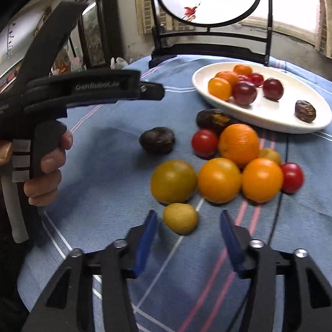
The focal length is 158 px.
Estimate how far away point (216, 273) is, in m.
0.10
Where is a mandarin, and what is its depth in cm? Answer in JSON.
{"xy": [239, 144], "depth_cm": 13.6}
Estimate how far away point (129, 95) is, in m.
0.09
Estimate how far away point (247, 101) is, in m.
0.20
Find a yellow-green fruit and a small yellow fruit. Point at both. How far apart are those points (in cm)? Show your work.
Yellow-green fruit: at (173, 181), depth ≈ 12.3 cm
Small yellow fruit: at (180, 218), depth ≈ 11.6 cm
Difference across the image ≈ 2.8 cm
Depth difference = 12.3 - 11.6 = 0.7 cm
Straight-line distance = √(difference across the image² + depth difference²) = √(2.8² + 0.7²) = 2.9 cm
